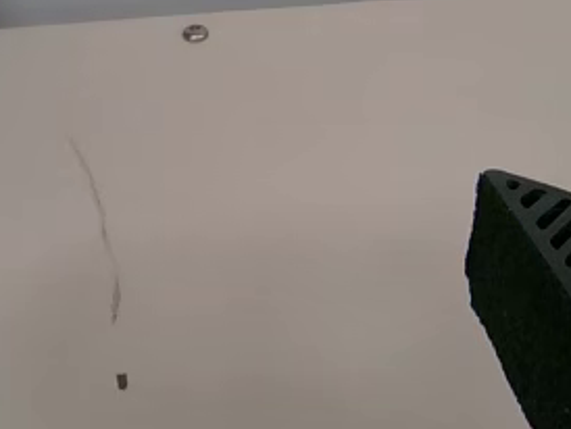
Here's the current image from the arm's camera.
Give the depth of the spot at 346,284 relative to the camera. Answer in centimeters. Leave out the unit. 32.4
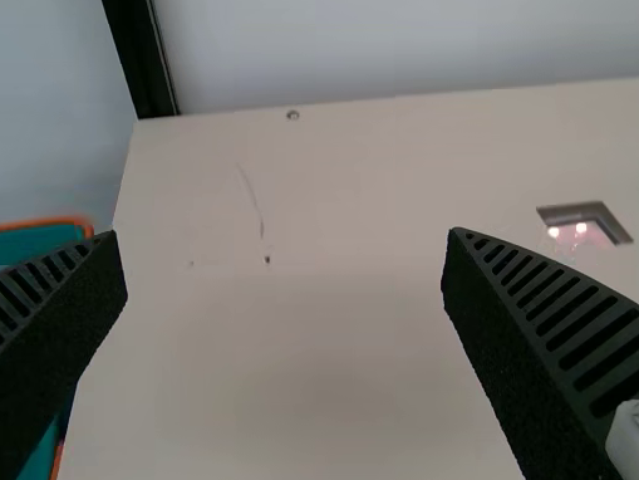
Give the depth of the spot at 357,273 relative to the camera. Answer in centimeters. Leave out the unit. 37.6
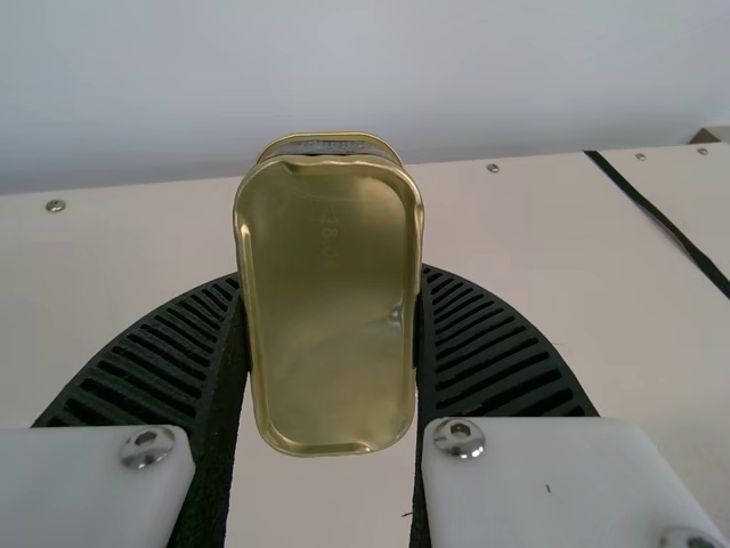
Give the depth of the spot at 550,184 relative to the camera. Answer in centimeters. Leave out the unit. 52.3
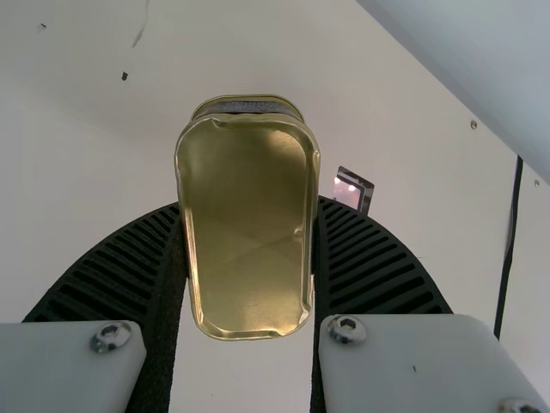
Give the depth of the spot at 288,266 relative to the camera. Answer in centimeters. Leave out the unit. 12.1
